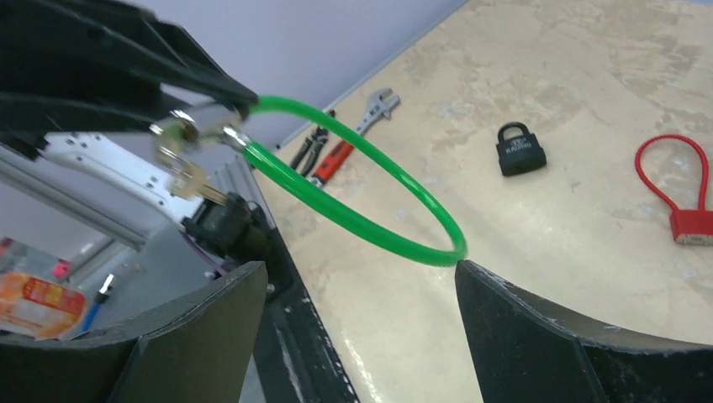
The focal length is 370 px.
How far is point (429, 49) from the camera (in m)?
0.733
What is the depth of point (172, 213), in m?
0.487
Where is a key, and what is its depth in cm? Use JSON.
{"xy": [172, 134], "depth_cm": 17.3}
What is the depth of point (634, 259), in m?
0.379
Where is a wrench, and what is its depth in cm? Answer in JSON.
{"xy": [374, 109], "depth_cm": 68.6}
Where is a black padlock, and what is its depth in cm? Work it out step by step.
Location: (520, 151)
Edges: (498, 152), (538, 142)
Span in the image = √((538 - 498)² + (152 - 142)²) = 41 px
Actual span ≈ 5.2 cm
Distance from the camera = focal length × actual span / span in the image = 370 × 5.2 / 41 = 46.9 cm
